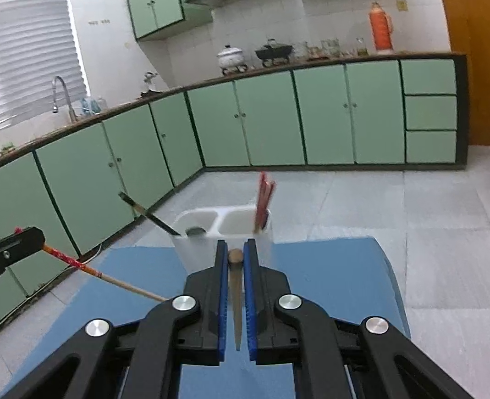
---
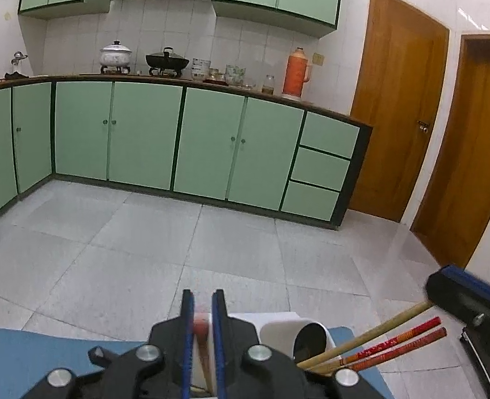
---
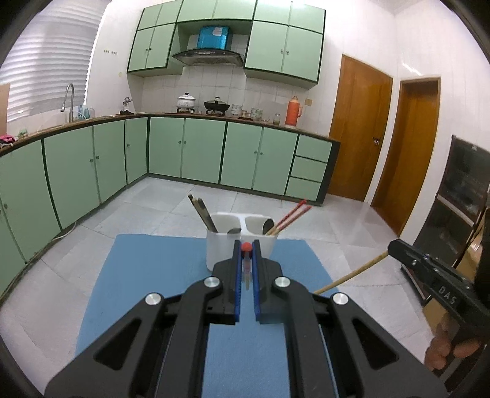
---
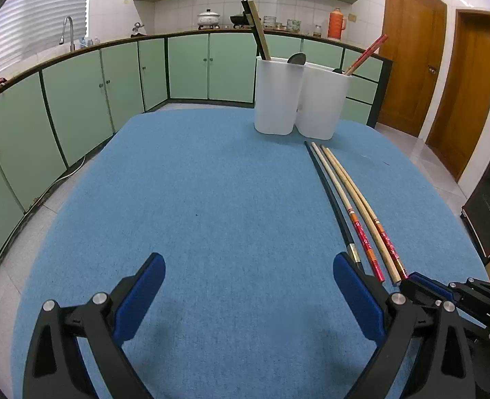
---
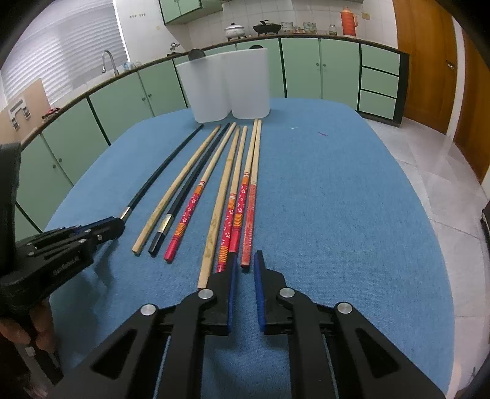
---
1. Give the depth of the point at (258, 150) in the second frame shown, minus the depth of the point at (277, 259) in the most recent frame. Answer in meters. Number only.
1.64
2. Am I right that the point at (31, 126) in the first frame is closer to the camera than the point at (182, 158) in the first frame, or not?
Yes
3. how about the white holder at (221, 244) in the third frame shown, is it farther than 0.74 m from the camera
No
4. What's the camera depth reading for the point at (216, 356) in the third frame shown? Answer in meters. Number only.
0.23
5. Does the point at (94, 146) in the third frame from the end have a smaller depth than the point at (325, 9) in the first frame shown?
Yes
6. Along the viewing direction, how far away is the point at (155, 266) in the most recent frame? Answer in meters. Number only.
0.13
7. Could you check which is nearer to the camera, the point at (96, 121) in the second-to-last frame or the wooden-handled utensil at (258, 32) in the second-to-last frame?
wooden-handled utensil at (258, 32) in the second-to-last frame
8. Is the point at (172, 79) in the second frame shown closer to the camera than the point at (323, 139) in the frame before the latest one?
No
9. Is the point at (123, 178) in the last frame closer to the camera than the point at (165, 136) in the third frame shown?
Yes
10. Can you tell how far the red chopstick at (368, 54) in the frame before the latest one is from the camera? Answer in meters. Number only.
0.22
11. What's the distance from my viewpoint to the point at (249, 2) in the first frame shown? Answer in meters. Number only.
2.09
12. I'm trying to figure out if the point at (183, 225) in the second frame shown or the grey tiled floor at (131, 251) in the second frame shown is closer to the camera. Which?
grey tiled floor at (131, 251) in the second frame shown
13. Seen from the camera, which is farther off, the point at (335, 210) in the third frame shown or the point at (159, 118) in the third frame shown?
point at (335, 210) in the third frame shown
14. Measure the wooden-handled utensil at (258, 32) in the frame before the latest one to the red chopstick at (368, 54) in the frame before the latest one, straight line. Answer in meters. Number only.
0.16
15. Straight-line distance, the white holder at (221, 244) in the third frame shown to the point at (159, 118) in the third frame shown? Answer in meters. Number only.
2.02
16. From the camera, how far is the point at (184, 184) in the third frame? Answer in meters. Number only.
2.07
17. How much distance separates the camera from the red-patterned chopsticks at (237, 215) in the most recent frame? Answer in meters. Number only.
0.15
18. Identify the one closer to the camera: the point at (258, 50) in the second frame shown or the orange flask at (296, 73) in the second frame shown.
orange flask at (296, 73) in the second frame shown
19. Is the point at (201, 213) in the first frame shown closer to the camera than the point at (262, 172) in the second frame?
Yes
